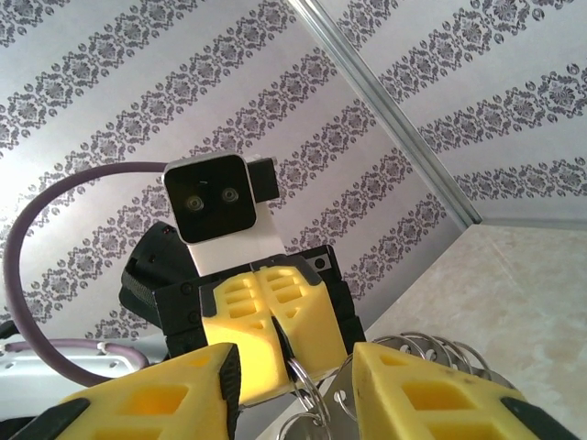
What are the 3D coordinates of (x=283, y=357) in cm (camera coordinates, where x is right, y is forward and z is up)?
(-0.3, 11.7, -4.3)

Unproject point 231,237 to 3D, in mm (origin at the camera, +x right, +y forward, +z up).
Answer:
(-34, 198, -8)

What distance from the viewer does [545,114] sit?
50.3cm

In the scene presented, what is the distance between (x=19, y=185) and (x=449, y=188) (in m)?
0.863

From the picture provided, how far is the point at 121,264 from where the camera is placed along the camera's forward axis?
27.35 inches

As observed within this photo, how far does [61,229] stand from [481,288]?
0.759 metres

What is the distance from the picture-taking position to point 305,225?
765mm

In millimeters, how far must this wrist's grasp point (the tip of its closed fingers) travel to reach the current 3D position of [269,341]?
26

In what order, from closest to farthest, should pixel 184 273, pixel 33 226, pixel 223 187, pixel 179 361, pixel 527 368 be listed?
pixel 179 361
pixel 223 187
pixel 184 273
pixel 527 368
pixel 33 226

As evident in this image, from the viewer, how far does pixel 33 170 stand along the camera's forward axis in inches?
25.80

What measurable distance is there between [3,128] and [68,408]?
78.1 centimetres

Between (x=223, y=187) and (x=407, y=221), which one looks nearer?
(x=223, y=187)

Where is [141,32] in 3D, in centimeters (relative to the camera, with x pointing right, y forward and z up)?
(-29.0, 68.2, 36.5)

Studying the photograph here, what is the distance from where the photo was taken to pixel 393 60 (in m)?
0.671

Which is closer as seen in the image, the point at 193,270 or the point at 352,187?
the point at 193,270

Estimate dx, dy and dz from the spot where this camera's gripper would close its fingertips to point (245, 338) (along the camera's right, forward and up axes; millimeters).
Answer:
(-17, 29, -4)

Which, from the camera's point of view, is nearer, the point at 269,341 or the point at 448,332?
the point at 269,341

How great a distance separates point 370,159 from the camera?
787mm

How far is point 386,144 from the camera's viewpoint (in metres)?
0.792

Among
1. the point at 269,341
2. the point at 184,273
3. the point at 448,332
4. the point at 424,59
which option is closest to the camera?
the point at 269,341

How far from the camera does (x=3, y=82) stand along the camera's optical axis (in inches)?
25.07

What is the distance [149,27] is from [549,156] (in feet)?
2.414

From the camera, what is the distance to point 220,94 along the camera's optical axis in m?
0.718

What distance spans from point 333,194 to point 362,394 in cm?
70.1

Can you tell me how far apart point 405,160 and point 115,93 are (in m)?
0.611

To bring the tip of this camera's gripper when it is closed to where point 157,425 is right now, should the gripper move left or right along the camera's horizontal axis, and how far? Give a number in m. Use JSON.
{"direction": "left", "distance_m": 0.023}

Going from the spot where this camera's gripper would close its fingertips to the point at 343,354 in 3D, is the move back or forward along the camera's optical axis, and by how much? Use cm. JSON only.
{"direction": "forward", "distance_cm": 4.4}
